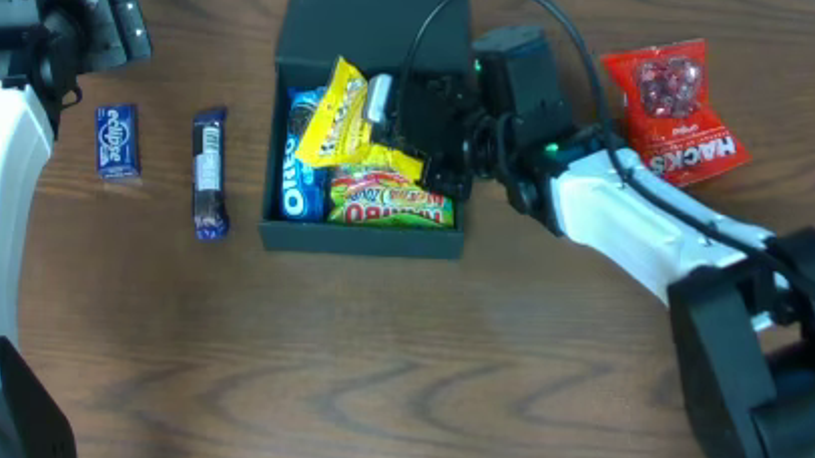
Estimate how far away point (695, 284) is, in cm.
49.8
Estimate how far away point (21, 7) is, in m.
0.60
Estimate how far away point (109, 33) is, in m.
0.73
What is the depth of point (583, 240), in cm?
66.0
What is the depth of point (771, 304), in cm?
52.8
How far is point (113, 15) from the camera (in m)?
0.72
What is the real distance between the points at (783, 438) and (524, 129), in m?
0.32
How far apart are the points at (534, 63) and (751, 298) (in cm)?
26.1
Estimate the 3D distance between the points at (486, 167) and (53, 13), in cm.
36.3
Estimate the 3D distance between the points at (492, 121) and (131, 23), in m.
0.31
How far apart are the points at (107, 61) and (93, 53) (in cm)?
1.2
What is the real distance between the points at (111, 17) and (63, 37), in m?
0.13
